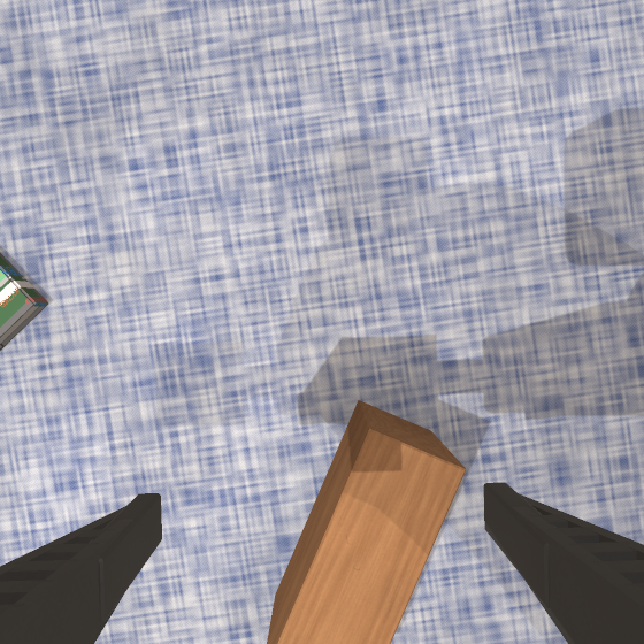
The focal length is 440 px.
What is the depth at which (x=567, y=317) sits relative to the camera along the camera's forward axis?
0.693 ft

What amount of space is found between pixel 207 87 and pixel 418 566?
224 millimetres

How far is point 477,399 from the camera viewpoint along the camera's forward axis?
8.36 inches

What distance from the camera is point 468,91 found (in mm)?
209

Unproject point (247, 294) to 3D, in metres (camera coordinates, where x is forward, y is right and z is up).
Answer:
(0.212, -0.035, 0.013)

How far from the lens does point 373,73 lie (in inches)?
8.24

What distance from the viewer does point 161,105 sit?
0.689 ft

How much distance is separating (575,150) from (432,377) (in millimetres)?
127

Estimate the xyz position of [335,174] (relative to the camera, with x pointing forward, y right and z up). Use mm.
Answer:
(210, 6, 70)

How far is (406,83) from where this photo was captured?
0.687ft

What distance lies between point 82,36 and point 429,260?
7.71 inches

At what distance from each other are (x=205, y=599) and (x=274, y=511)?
5.5 centimetres

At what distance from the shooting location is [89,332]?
0.697 feet

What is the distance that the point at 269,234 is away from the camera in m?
0.211
